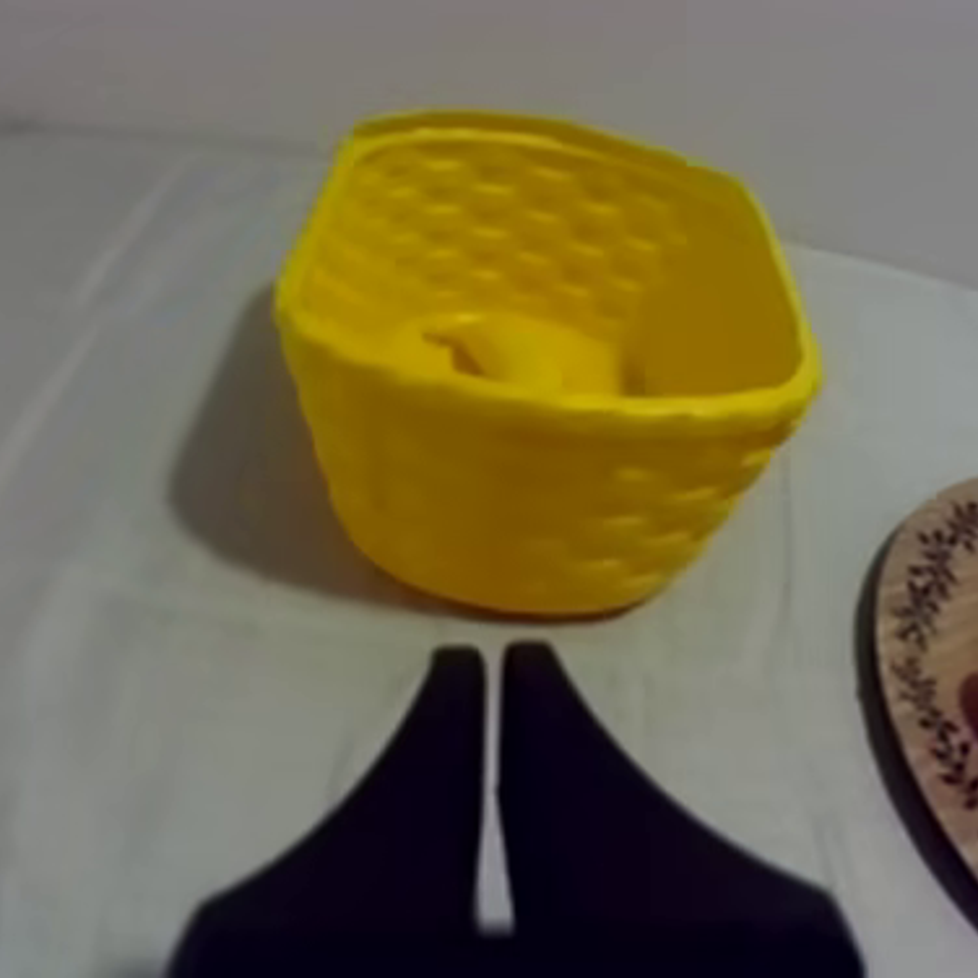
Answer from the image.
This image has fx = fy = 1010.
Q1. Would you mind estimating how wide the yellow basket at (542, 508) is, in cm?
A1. 18.4 cm

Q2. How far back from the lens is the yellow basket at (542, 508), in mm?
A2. 344 mm

